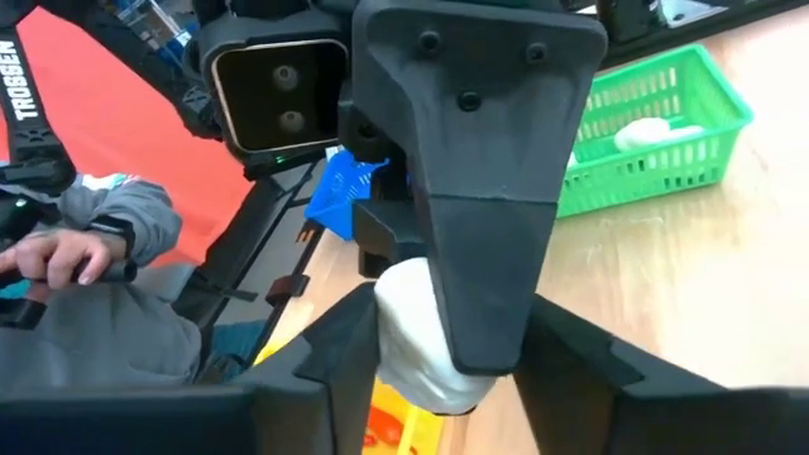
tcp to the green basket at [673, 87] along the approach axis, how far
Use centimeters. Reply in plain English. -> Estimated 25.7 centimetres.
If I want the jaws centered on the green basket vertically in the wrist view, how far up or down do I go, in centimeters? Reply in plain English. -> Just 4.8 centimetres up.
What's the left-right separation from the fingertips to the green basket, in centimeters? Reply in plain English. -> Looks like 20.8 centimetres to the right.
